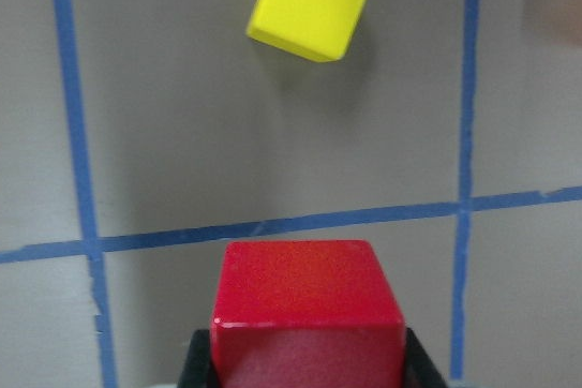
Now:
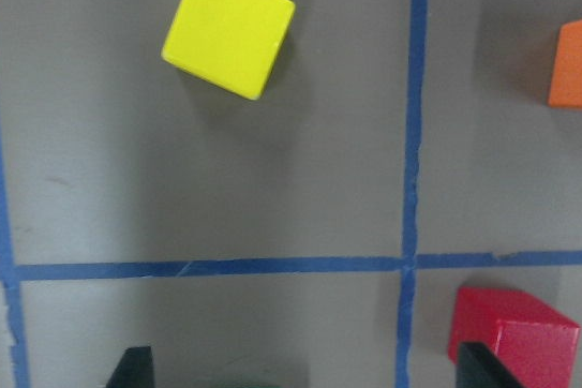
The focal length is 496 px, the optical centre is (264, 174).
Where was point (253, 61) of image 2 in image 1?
moved
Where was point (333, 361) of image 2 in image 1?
out of view
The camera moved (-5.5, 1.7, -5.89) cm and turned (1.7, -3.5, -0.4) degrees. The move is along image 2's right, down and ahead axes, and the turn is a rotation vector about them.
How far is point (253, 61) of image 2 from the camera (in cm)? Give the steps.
Same point in image 1: it moved, so can't triangulate
Depth: about 26.0 cm
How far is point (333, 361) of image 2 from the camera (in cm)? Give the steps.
Same point in image 1: out of view, so can't triangulate
Depth: about 34.5 cm
